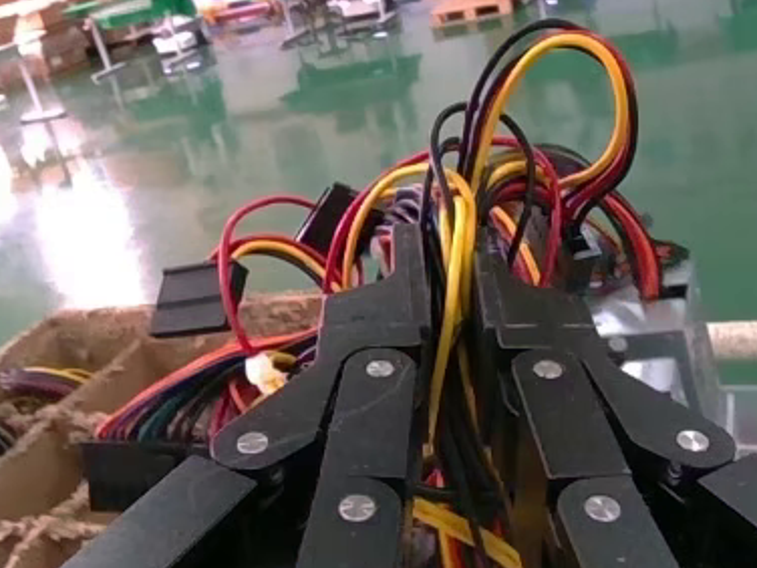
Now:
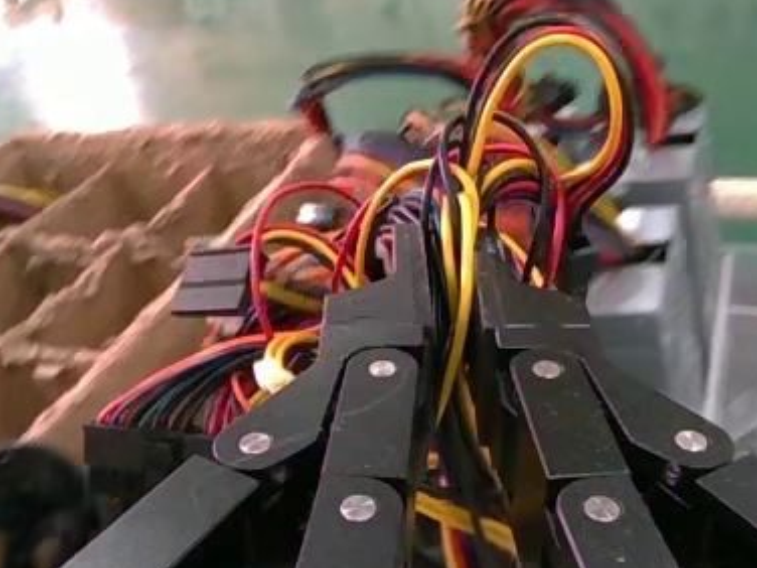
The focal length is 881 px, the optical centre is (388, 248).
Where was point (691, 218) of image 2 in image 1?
[689, 367]
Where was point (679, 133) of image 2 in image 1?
[671, 287]
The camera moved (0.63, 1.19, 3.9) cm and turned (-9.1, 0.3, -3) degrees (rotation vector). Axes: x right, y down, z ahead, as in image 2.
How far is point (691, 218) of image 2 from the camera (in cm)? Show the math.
Match in image 1: (689, 367)
Lens distortion: small
Without the rotation = (689, 367) rotated by (9.1, -0.3, 3) degrees = (678, 242)
Disparity in y = 242 - 218 = 24 px
Pixels from centre = 242 - 248 = -6 px
Depth = (focal length × move down - pixels from centre × move ahead) / disparity = (881 × 1.19 - (-6) × 3.9) / 24 = (1048.39 - (-23.4)) / 24 = 1071.79 / 24 = 44.7 cm
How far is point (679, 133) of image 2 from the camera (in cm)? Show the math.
Match in image 1: (671, 287)
Lens distortion: small
Without the rotation = (671, 287) rotated by (9.1, -0.3, 3) degrees = (668, 161)
Disparity in y = 161 - 133 = 28 px
Pixels from centre = 161 - 248 = -87 px
Depth = (focal length × move down - pixels from centre × move ahead) / disparity = (881 × 1.19 - (-87) × 3.9) / 28 = (1048.39 - (-339.3)) / 28 = 1387.69 / 28 = 49.6 cm
